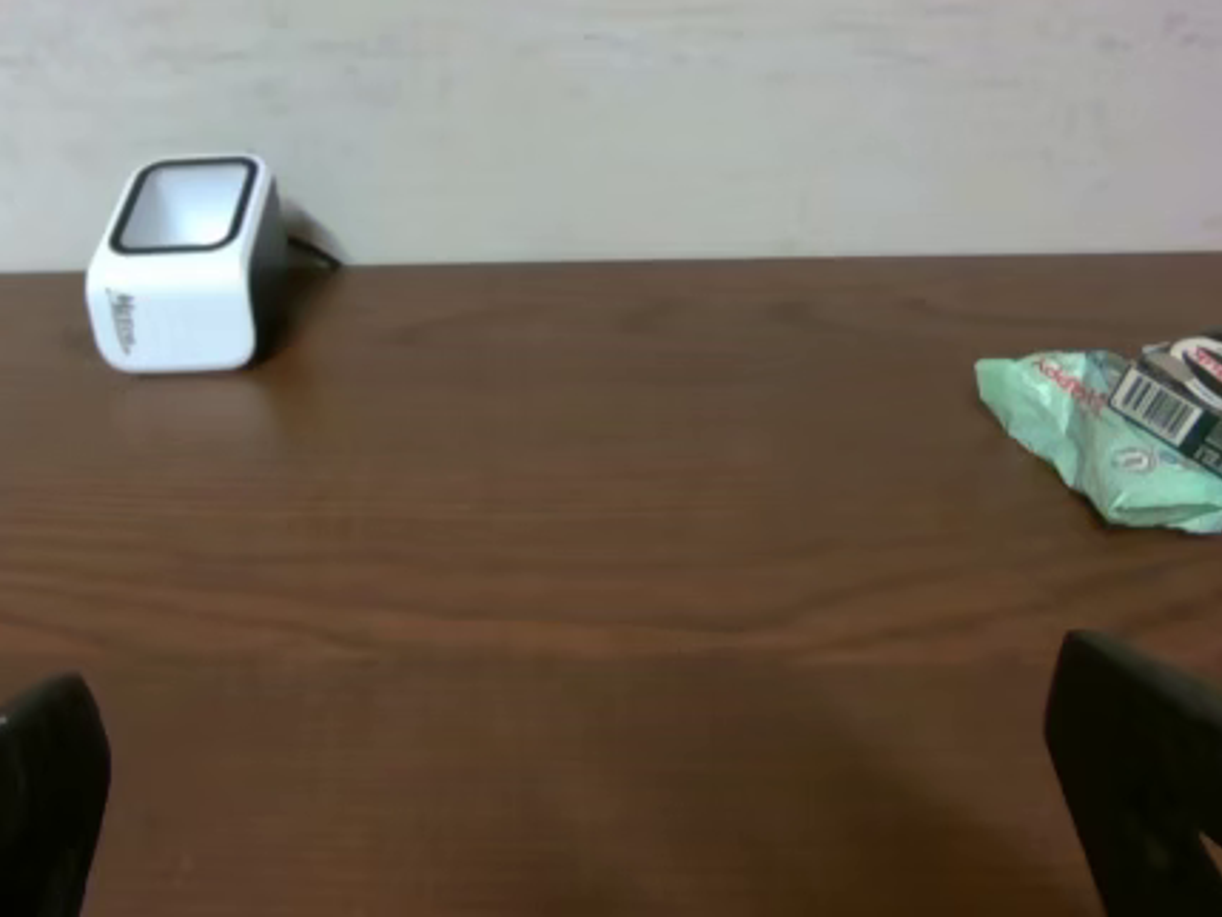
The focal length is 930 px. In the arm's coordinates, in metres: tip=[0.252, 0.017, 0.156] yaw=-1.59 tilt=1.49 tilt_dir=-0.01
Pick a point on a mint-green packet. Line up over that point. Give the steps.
Mint-green packet: at (1046, 391)
Where the gripper would land: below the image
Offset right in the image ≈ 0.207 m
Offset up in the image ≈ 0.289 m
Image right, in the arm's axes = (cos(yaw), sin(yaw)) = (cos(-1.59), sin(-1.59)) = (-0.019, -1.000)
Image up, in the arm's axes = (-sin(yaw), cos(yaw)) = (1.000, -0.019)
Move = offset right × image right + offset up × image up = 0.207 × (-0.019, -1.000) + 0.289 × (1.000, -0.019) = (0.285, -0.212) m
Goal = tip + move = (0.252, 0.017) + (0.285, -0.212) = (0.537, -0.195) m
Distance to move = √(0.285² + (-0.212)²) = 0.355 m
Lined up already (within 0.02 m)? 0.355 ≥ 0.02, so no
